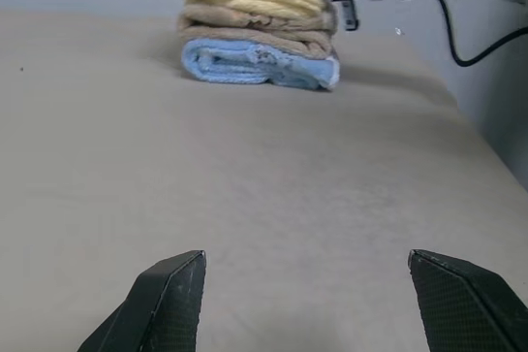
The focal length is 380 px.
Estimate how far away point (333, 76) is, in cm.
38.9
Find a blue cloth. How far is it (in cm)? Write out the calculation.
Location: (225, 61)
Edge pixels: (181, 58), (338, 69)
Size in pixels = √((338 - 181)² + (69 - 58)²) = 157 px
Physical size ≈ 16.2 cm
Depth = focal length · physical size / size in pixels = 380 · 16.2 / 157 = 39.2 cm
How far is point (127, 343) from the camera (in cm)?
6.3
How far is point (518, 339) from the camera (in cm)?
6.2
